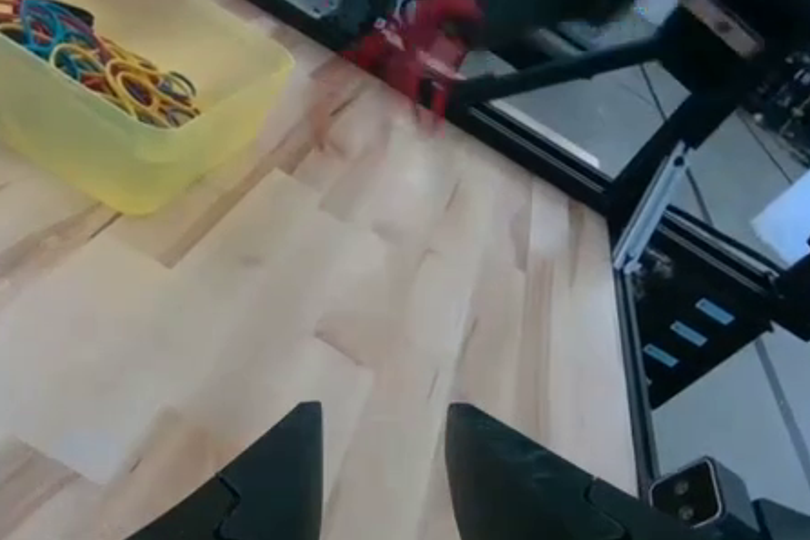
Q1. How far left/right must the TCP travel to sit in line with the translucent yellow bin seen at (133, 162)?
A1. Left 117 millimetres

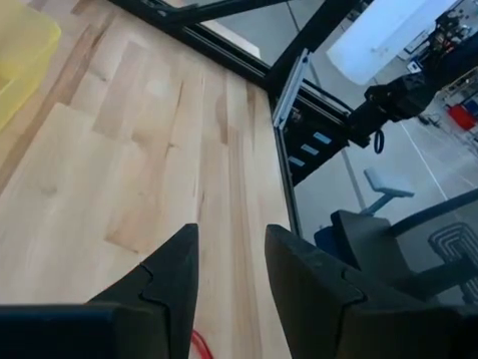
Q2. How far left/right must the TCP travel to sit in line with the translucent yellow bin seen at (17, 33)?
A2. Left 188 millimetres

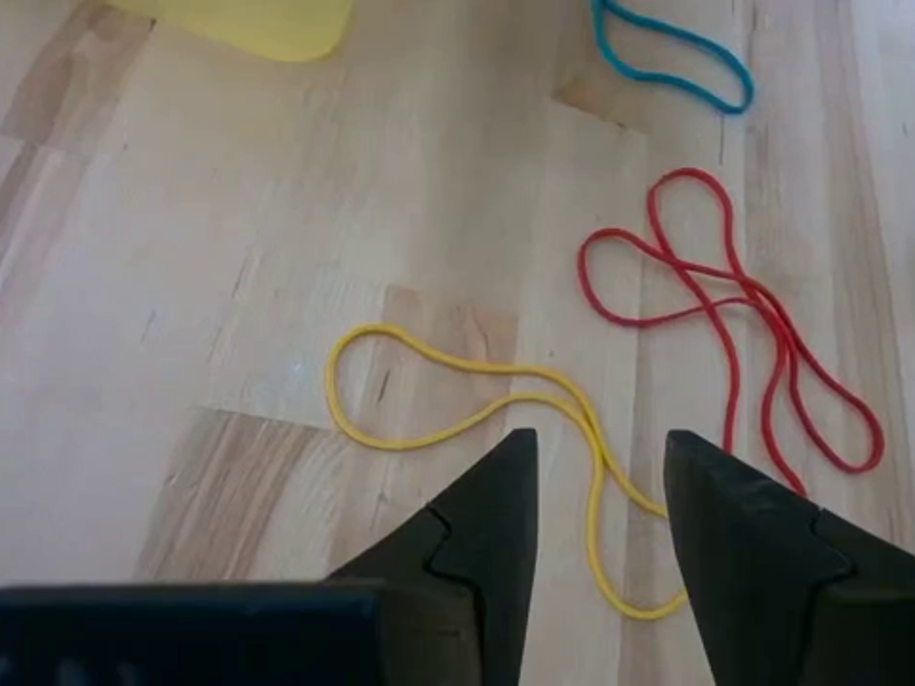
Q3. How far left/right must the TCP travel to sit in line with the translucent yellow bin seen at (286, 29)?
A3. Left 99 millimetres

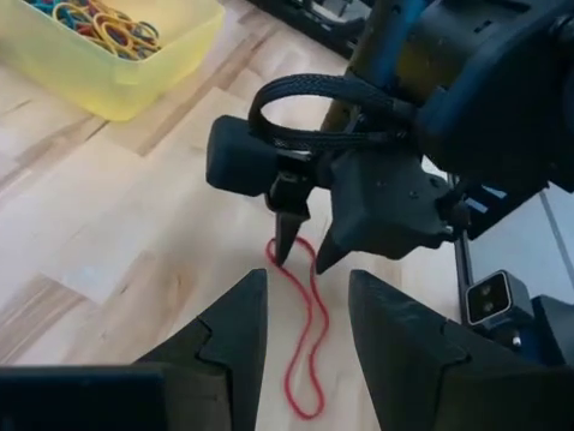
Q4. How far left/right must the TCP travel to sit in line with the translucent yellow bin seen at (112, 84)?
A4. Left 137 millimetres

